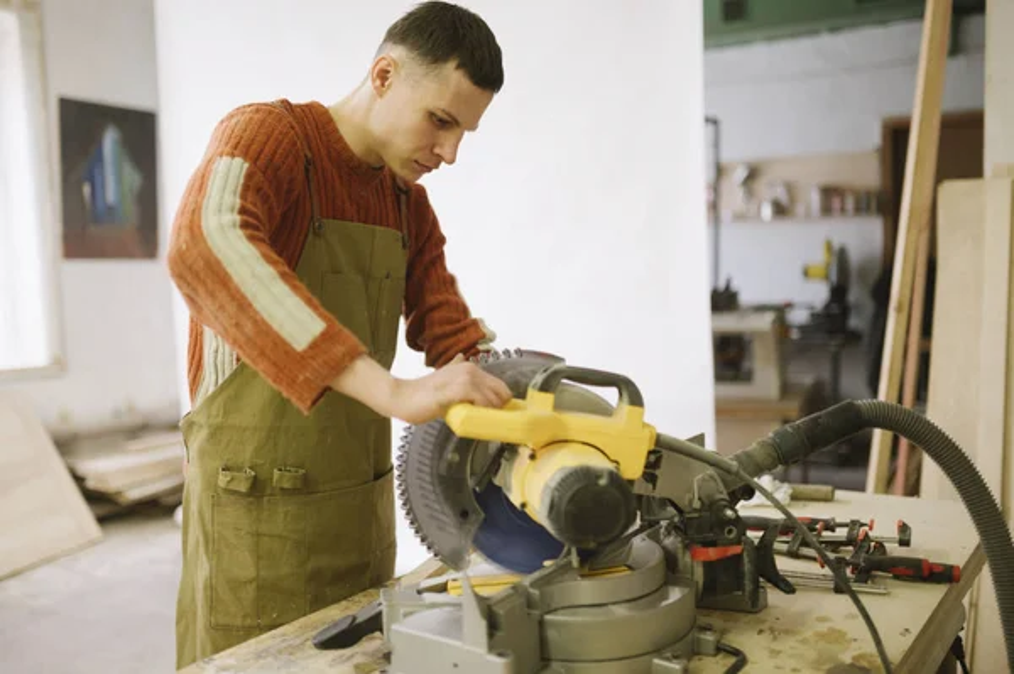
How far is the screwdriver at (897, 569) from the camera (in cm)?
126.8
